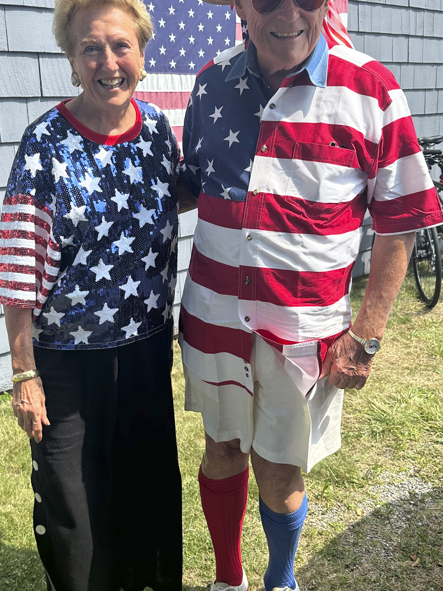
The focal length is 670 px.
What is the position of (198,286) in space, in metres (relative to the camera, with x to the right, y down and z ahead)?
(-0.07, -0.03, 1.97)

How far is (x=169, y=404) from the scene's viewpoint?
2043 mm

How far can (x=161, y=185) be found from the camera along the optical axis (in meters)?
1.85

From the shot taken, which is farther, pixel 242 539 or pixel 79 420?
pixel 242 539

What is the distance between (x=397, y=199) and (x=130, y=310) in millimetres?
778

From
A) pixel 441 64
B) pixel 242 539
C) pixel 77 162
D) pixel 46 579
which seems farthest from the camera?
pixel 441 64

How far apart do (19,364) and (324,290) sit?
841 millimetres

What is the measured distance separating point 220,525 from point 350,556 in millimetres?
707

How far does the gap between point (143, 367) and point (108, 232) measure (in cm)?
42

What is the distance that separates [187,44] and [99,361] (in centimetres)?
306

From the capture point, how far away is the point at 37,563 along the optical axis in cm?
254

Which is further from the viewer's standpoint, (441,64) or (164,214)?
(441,64)

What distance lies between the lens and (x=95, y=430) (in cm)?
190

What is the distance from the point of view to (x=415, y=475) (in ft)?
10.5

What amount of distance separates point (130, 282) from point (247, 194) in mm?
396

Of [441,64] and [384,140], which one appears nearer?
[384,140]

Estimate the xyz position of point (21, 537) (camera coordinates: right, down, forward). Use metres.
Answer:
(-0.80, 0.96, 2.68)

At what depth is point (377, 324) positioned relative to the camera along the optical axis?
6.23 ft

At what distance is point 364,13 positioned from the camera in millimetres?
5603

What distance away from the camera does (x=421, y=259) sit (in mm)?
5811

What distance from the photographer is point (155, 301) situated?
1.91 metres

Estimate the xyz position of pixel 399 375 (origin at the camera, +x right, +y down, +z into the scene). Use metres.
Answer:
(1.09, 0.49, 4.20)

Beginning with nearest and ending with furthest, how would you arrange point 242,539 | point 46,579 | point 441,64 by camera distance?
point 46,579
point 242,539
point 441,64
